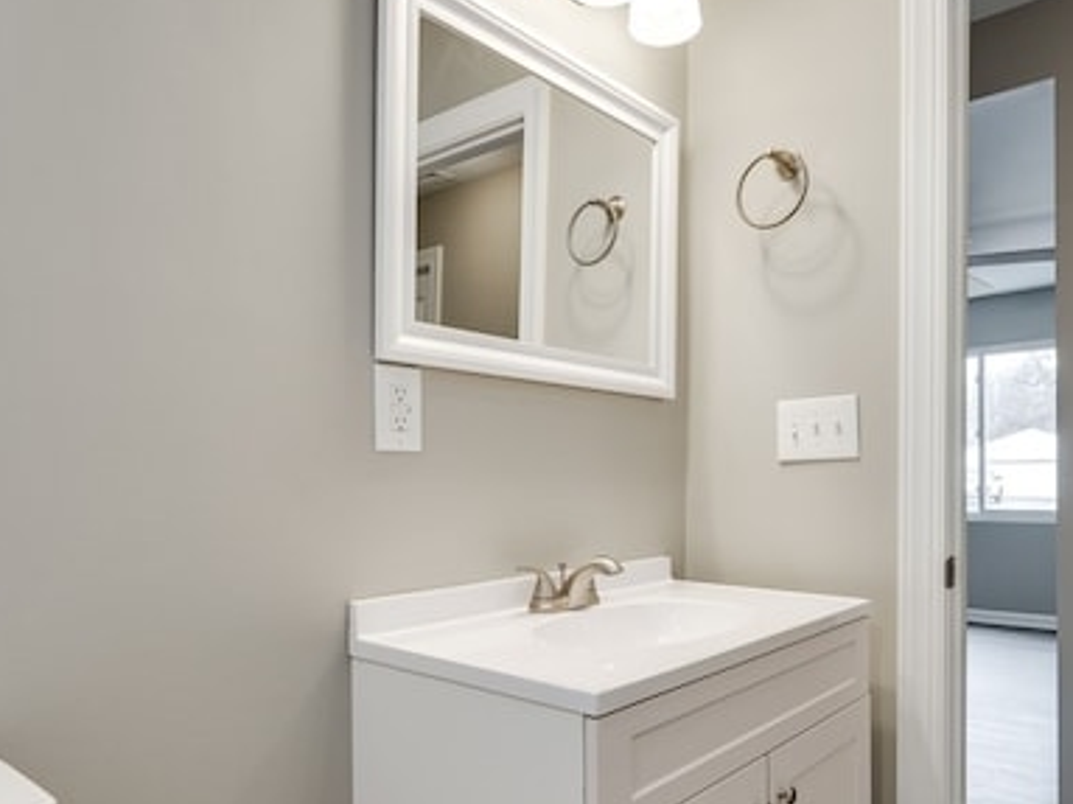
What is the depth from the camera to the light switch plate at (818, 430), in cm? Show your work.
Opposite edges: (775, 430), (859, 430)
Actual size parallel to the image plane: about 17.0 cm
Size in the image = 859 - 775 = 84 px
Focal length: about 790 px
Depth = focal length * actual size / size in the image = 790 * 17.0 / 84 = 159.9 cm
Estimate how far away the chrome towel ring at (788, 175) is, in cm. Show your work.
Opposite edges: (771, 148), (771, 231)
Actual size parallel to the image plane: about 17.2 cm
Size in the image = 231 - 148 = 83 px
Depth = focal length * actual size / size in the image = 790 * 17.2 / 83 = 163.7 cm
